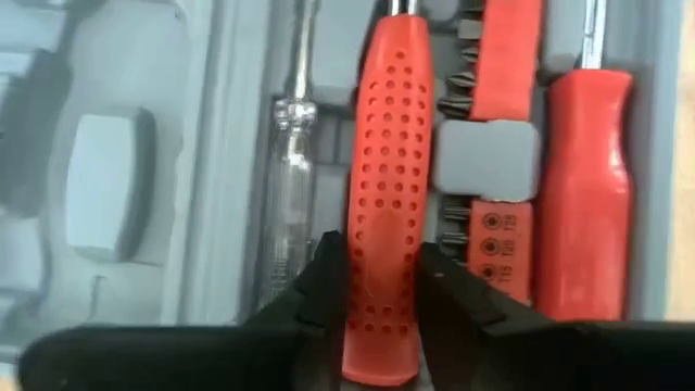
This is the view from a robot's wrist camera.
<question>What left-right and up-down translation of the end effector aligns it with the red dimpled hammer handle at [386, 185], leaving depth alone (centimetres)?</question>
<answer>Move the gripper 0.0 centimeters right and 2.4 centimeters up.</answer>
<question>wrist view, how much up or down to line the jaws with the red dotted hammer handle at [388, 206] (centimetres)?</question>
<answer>1.8 centimeters up in the wrist view.</answer>
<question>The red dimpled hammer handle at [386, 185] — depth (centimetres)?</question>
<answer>Approximately 10.3 centimeters.</answer>
